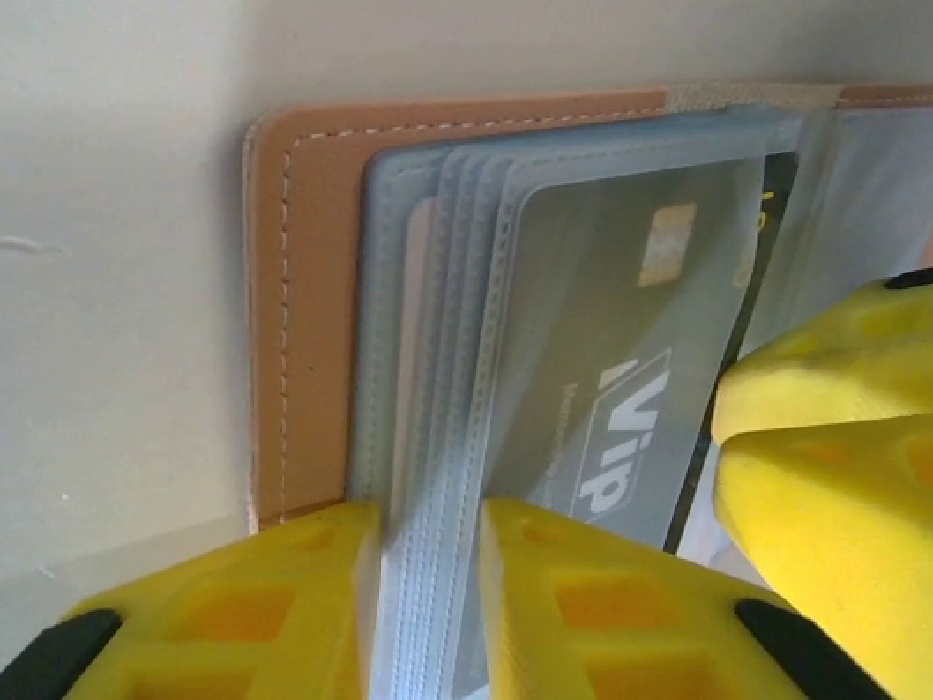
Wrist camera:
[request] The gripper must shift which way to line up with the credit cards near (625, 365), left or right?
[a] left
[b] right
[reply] b
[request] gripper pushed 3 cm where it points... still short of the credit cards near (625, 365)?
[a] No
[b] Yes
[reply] a
